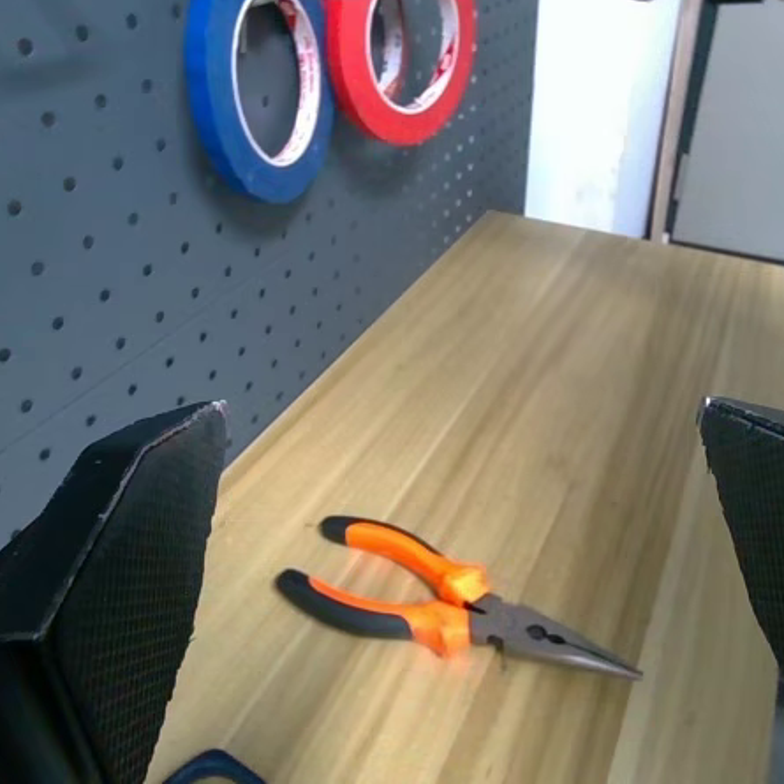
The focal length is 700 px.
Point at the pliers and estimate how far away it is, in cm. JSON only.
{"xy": [465, 615], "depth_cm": 30.4}
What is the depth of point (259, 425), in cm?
41.9
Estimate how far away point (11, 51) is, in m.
0.22
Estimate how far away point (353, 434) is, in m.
0.42
